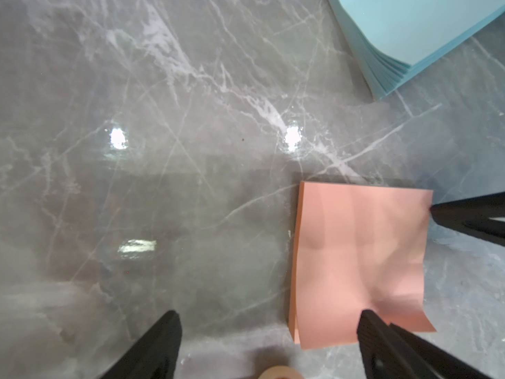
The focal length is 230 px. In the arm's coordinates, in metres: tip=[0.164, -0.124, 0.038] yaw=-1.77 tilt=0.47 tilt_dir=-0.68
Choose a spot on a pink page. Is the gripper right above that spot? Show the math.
Pink page: at (362, 227)
Where the gripper would land: (259, 291)
Offset right in the picture ≈ 0.054 m
Offset up in the picture ≈ 0.030 m
Picture right, in the arm's axes = (cos(yaw), sin(yaw)) = (cos(-1.77), sin(-1.77)) = (-0.198, -0.980)
Picture up, in the arm's axes = (-sin(yaw), cos(yaw)) = (0.980, -0.198)
Move = offset right × picture right + offset up × picture up = 0.054 × (-0.198, -0.980) + 0.030 × (0.980, -0.198) = (0.019, -0.059) m
Goal = tip + move = (0.164, -0.124) + (0.019, -0.059) = (0.183, -0.183) m
Length of the move = √(0.019² + (-0.059)²) = 0.062 m
Lined up (within 0.02 m)? 0.062 ≥ 0.02, so no
